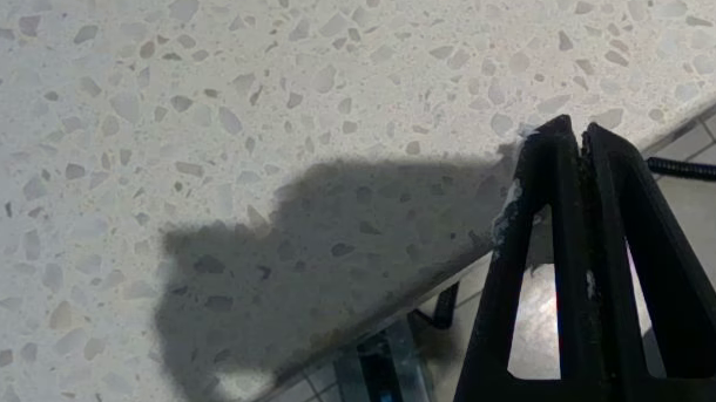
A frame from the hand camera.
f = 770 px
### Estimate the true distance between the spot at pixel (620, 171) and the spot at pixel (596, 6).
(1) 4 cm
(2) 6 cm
1

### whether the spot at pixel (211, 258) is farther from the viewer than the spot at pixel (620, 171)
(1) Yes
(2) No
1

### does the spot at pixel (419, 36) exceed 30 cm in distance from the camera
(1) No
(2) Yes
1

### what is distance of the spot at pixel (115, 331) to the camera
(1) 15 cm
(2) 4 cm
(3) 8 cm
1

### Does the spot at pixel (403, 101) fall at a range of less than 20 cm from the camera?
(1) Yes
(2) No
1

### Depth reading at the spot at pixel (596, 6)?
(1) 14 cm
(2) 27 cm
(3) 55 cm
1

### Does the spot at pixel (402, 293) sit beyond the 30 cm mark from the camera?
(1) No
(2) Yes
1

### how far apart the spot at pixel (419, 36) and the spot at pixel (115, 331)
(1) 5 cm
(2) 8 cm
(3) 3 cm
2

